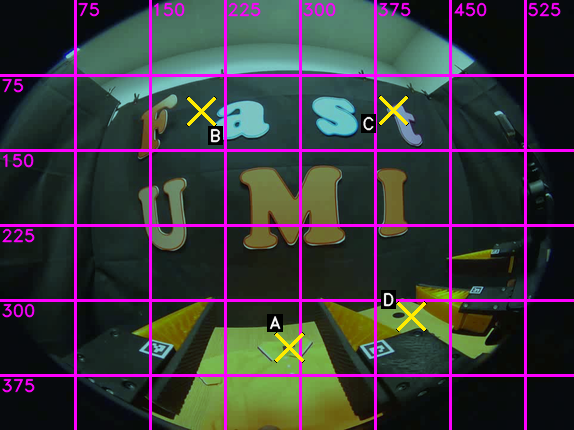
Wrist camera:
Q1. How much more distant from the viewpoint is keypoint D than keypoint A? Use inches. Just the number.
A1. 3.7

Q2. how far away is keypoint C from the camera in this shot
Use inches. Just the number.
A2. 30.8

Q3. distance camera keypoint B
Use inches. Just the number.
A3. 26.0

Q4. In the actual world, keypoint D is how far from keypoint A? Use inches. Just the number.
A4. 21.9

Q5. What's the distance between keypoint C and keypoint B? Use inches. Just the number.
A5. 38.6

